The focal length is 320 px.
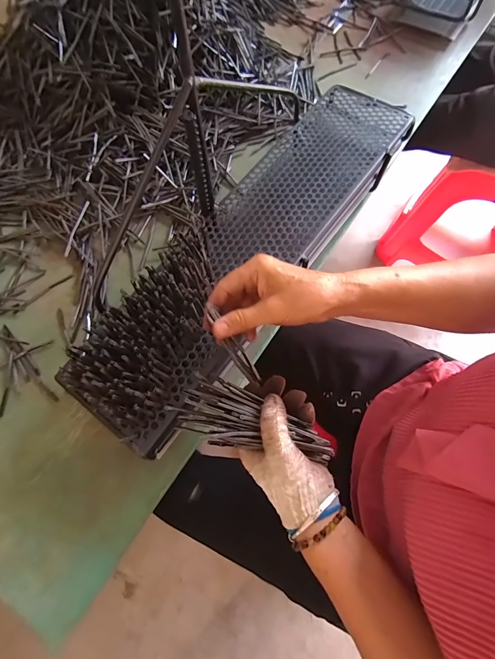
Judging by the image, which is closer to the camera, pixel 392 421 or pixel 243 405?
pixel 243 405

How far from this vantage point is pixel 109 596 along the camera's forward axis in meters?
0.830

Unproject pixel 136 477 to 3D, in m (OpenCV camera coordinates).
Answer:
(-0.137, 0.183, 0.391)

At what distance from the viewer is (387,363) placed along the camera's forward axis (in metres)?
0.454

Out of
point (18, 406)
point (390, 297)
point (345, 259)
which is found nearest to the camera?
point (390, 297)

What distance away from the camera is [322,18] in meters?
0.704

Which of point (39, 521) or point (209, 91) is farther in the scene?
point (209, 91)

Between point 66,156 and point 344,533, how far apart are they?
683 mm

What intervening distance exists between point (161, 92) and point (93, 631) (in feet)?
4.007

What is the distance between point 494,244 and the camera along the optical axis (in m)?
1.212

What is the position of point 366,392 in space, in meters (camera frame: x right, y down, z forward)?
(0.167, 0.088, 0.445)

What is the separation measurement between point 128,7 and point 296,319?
605mm

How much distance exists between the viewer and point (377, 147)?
1.525 ft

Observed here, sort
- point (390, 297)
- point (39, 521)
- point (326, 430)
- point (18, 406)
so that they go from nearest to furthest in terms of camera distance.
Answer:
point (390, 297)
point (39, 521)
point (18, 406)
point (326, 430)

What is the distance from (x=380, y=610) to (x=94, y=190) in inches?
24.96

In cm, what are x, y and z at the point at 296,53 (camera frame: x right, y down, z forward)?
(10.3, -58.2, 66.8)

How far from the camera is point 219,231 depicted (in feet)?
1.389

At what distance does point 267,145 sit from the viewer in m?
0.581

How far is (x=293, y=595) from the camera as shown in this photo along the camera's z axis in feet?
1.394

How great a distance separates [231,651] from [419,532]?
898mm

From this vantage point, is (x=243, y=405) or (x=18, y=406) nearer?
(x=243, y=405)

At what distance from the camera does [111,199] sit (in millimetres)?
532

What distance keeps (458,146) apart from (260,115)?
1.628 feet
